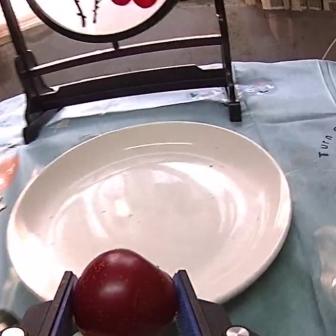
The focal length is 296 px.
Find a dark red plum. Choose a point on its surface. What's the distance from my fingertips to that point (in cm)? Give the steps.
Where the fingertips would meet: pixel (128, 285), depth ≈ 12.9 cm
Dark red plum: pixel (124, 299), depth ≈ 9.6 cm
Forward = object depth - fingertip depth = 9.6 - 12.9 = -3.3 cm
Right of the fingertips ≈ -0.2 cm
Down from the fingertips ≈ -0.4 cm
Straight-line distance = sqrt(forward^2 + right^2 + down^2) = sqrt((-3.3)^2 + (-0.2)^2 + (-0.4)^2) = 3.3 cm
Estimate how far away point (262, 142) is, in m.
0.322
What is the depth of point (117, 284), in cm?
9.9
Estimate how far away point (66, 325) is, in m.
0.097
